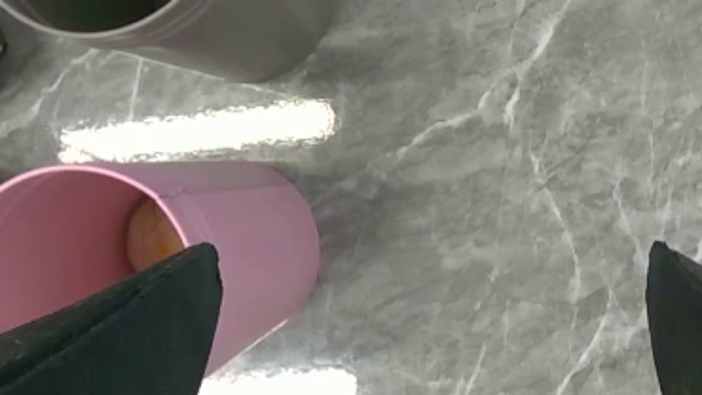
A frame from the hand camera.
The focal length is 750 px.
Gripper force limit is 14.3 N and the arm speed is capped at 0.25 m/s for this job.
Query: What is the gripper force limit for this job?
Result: 14.3 N
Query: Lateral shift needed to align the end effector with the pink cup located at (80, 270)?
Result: 17.9 centimetres to the left.
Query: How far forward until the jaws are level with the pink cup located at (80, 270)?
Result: 11.2 centimetres.
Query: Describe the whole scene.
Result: A pink cup-like container lies on a grey, marble-patterned surface with white veins, with something orange-brown visible inside it. Part of a dark grey container shows at the top left, and bright light reflects off the glossy surface. Dark gripper fingers reach in at the lower left and right edge.
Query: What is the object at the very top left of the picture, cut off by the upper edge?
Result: It is a dark grey, round, open container that looks like a cup.
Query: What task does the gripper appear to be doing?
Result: It seems to be handling or approaching a cup lying on its side, though the exact goal isn't clear.
